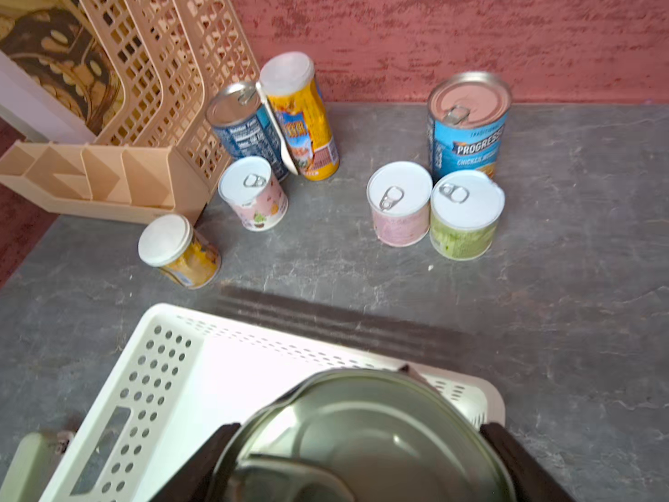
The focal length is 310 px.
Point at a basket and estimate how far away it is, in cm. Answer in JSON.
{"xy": [200, 368], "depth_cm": 36.2}
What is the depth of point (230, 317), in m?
0.390
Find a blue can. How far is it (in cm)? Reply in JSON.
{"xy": [236, 115], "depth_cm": 40.2}
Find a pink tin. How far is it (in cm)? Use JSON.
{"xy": [401, 183], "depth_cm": 35.9}
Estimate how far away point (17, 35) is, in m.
0.403
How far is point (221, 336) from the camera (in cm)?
34.4
